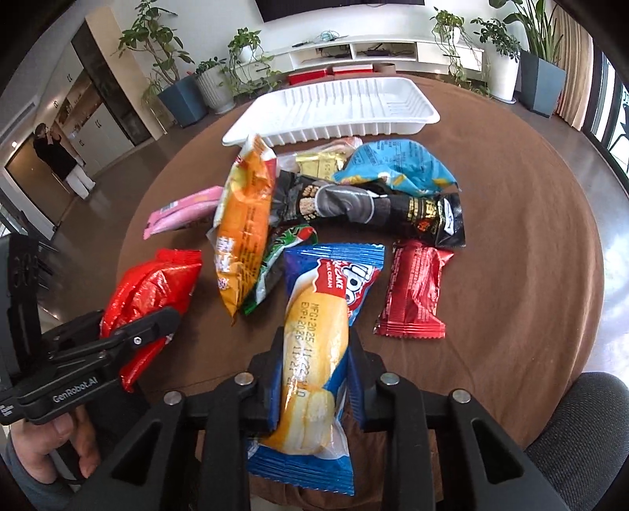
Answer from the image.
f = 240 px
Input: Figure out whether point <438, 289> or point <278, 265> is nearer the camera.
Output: point <438, 289>
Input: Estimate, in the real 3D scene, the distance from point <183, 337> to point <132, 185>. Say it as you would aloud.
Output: two thousand five hundred two millimetres
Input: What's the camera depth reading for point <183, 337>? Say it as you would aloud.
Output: one hundred seventy-eight millimetres
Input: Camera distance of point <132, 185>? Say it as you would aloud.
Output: one thousand seven hundred sixty-five millimetres
